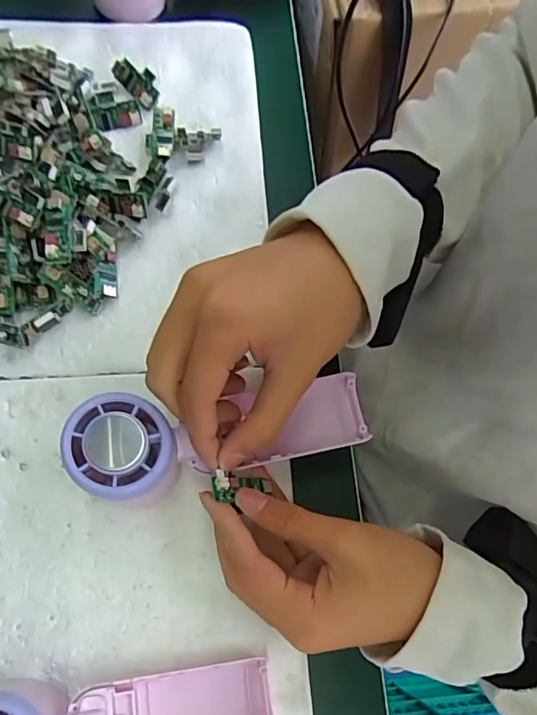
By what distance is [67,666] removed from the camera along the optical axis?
0.25 m

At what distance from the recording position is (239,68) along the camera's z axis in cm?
43.5

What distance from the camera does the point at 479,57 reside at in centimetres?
34.8

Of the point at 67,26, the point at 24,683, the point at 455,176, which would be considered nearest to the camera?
the point at 24,683

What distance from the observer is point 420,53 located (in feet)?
1.66

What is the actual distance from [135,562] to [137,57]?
0.36 m

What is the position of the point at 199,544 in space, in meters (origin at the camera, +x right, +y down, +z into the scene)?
(-0.042, 0.118, 0.280)

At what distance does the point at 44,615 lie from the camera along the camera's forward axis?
25.8cm

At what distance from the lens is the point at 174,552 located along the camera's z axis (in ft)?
0.91

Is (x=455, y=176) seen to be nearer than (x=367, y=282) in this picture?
No

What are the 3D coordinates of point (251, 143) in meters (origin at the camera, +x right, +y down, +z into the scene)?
(-0.012, -0.137, 0.408)

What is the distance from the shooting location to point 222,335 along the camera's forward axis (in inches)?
9.14

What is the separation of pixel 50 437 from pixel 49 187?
151 mm

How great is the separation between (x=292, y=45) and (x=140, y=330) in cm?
27.0

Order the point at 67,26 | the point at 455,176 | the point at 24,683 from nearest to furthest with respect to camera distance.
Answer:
the point at 24,683, the point at 455,176, the point at 67,26

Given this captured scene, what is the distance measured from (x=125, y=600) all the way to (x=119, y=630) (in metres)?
0.02

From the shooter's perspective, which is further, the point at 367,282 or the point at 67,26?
the point at 67,26

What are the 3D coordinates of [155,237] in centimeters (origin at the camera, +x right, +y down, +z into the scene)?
(-7.6, -6.8, 36.9)

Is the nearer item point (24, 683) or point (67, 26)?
point (24, 683)

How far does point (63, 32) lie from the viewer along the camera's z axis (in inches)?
17.27

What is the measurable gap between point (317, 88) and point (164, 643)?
0.51 m

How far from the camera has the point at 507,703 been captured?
231 mm

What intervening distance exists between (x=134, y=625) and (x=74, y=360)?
6.70 inches
